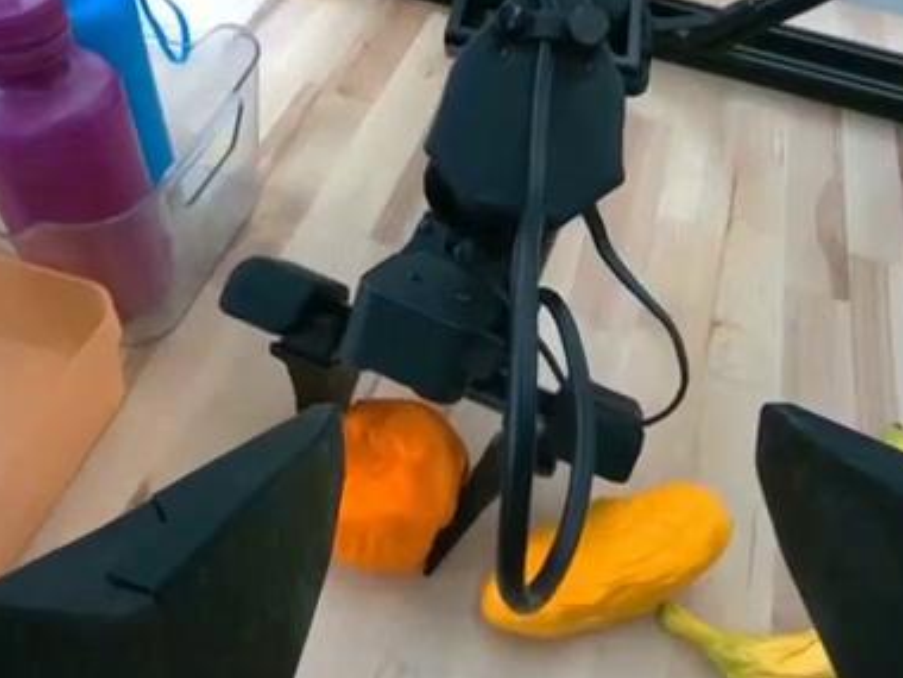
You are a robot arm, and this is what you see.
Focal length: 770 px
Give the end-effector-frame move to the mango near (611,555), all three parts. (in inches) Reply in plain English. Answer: 1.7 in right, 6.3 in down and 6.9 in forward in the hand's frame.
